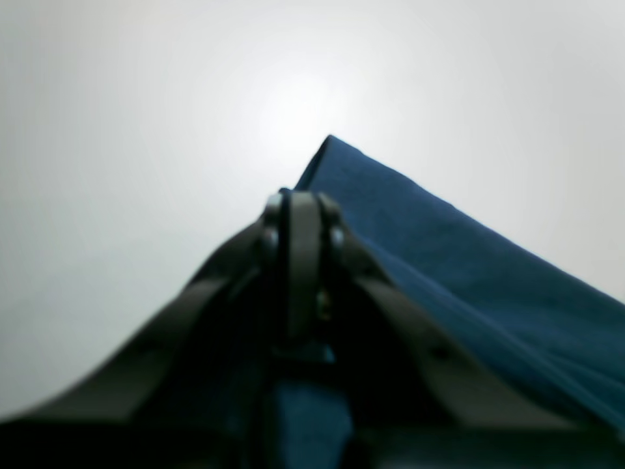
What's the spatial distance between the point at (264, 115) and the point at (612, 163)? Use centimeters.
19.6 centimetres
Let me know the depth of the point at (241, 91). Use centimeters.
17.3 centimetres
How far is the point at (456, 111) from me, looking through this camera? Use centimeters.
19.4 centimetres
How far does the point at (241, 91) sit from the point at (120, 175)? Use centimeters.
7.0 centimetres
